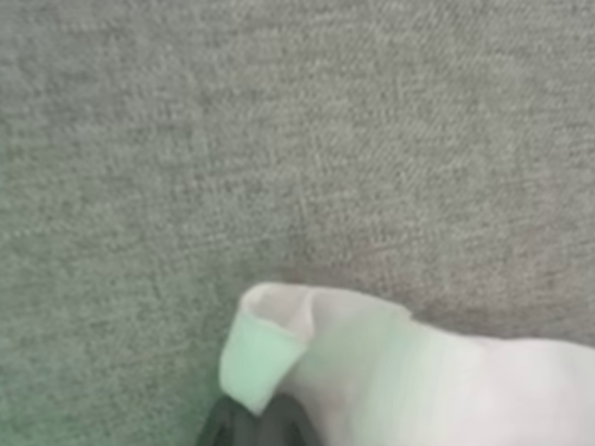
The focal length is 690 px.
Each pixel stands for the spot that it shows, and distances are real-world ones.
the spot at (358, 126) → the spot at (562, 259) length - 4 centimetres
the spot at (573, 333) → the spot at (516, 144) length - 4 centimetres
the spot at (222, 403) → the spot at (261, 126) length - 4 centimetres
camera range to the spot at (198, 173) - 10 centimetres
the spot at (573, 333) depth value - 12 centimetres
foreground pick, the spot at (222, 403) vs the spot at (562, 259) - The spot at (222, 403)
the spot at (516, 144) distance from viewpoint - 12 centimetres
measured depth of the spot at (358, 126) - 11 centimetres
